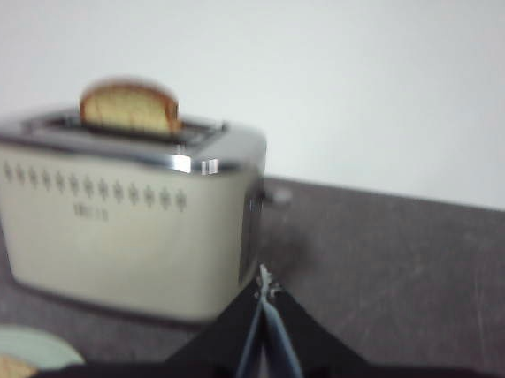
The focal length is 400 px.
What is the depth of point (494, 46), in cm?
65.3
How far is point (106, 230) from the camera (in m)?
0.346
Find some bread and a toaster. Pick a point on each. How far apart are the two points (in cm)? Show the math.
Bread: pixel (118, 105), depth ≈ 35.3 cm
Toaster: pixel (138, 223), depth ≈ 33.7 cm
Gap across the image ≈ 10.6 cm
Depth gap = 35.3 - 33.7 = 1.6 cm
Total distance = √(gap across the image² + depth gap²) = √(10.6² + 1.6²) = 10.7 cm
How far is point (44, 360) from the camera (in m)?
0.326
